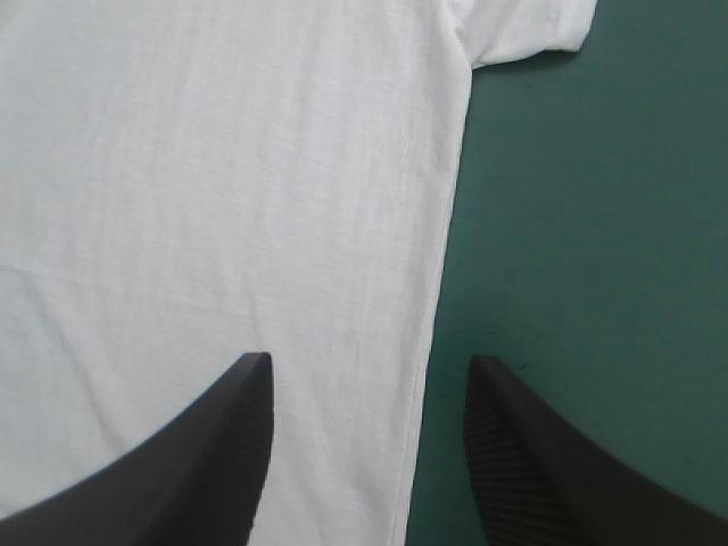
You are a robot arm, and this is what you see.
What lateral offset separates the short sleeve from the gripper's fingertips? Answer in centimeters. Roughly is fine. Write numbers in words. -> Eight centimetres right.
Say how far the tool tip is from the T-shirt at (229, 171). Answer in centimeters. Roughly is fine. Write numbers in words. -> Twenty-five centimetres.
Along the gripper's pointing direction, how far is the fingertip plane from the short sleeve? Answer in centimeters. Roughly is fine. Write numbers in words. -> Twenty-five centimetres.
